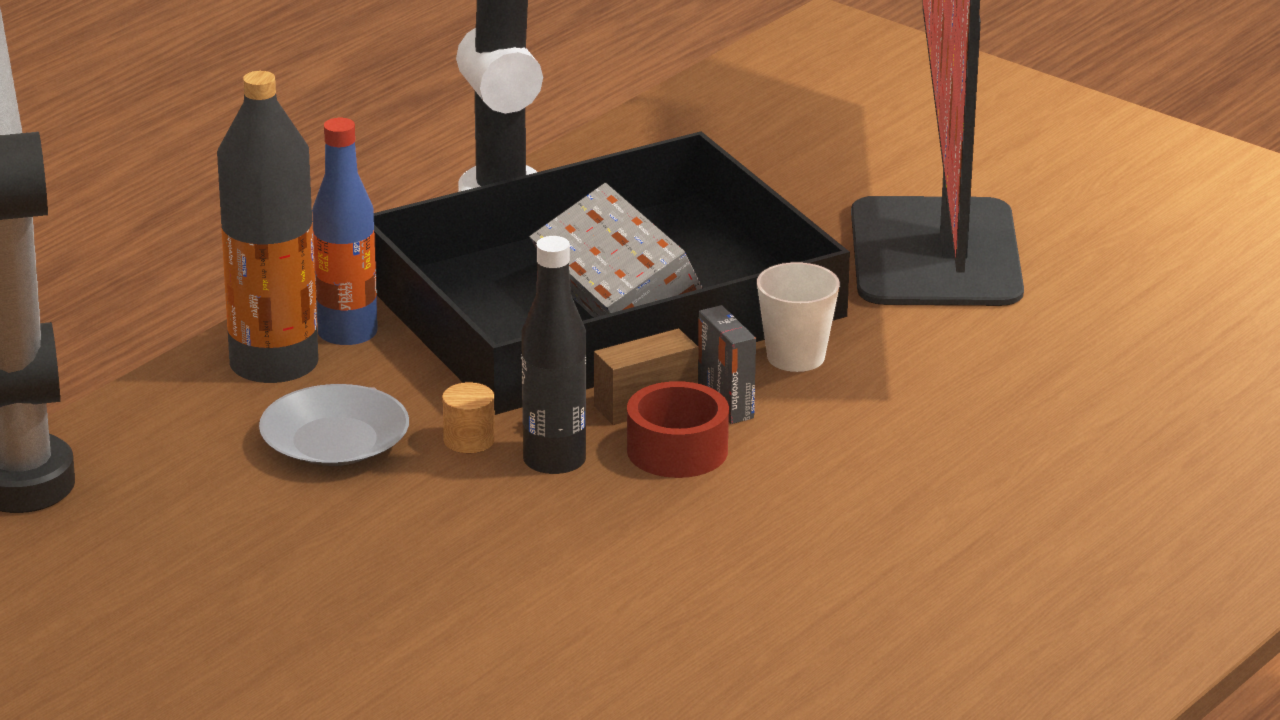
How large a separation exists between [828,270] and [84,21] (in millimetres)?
2590

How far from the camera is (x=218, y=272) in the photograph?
17.309 feet

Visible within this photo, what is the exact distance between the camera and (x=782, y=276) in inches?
145.02

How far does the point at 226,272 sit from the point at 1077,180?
0.971 meters

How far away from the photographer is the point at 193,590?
333.4 cm

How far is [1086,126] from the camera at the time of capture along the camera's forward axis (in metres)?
4.128

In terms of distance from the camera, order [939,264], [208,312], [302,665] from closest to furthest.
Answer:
[302,665] < [939,264] < [208,312]

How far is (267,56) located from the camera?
587.4 centimetres

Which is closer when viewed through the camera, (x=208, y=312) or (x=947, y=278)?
(x=947, y=278)

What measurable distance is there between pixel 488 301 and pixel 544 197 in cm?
15.9

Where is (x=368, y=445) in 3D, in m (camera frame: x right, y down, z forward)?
(-0.258, 0.081, 3.538)

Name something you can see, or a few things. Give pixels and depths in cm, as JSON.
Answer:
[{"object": "block", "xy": [641, 369], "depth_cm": 356.4}, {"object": "monitor", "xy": [918, 226], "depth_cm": 390.6}]

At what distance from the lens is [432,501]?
3462 mm

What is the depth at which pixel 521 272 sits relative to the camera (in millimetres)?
3831

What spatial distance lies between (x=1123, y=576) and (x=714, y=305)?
53.7 cm

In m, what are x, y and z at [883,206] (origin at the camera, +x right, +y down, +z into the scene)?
(0.258, -0.163, 3.943)

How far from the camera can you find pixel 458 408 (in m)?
3.510

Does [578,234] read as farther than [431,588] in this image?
Yes
